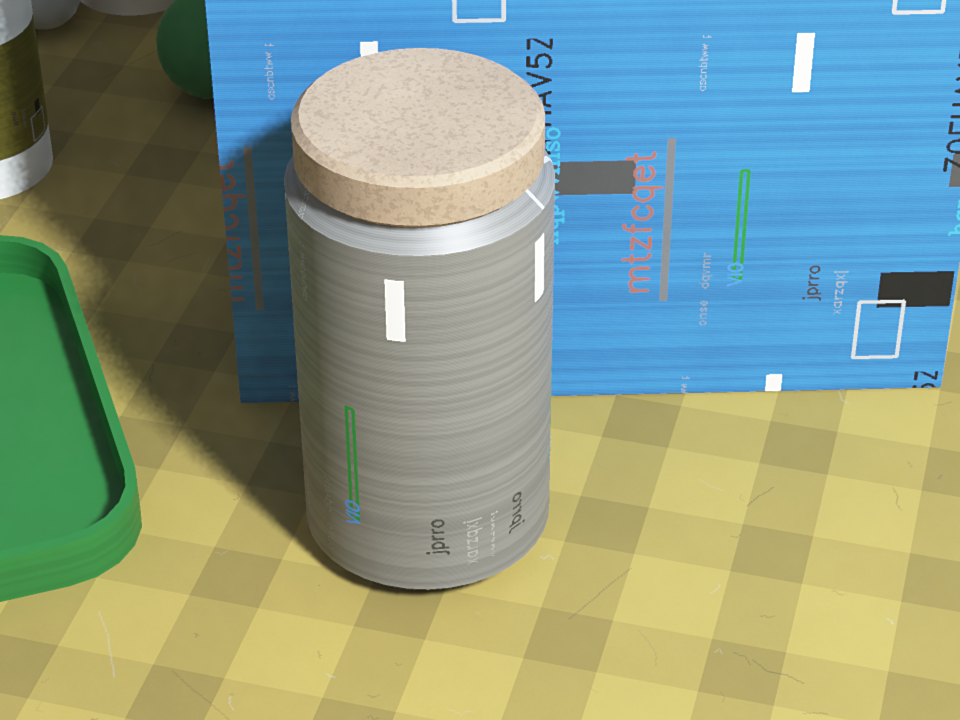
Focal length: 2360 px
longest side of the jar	146mm
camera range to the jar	583mm
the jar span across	67mm
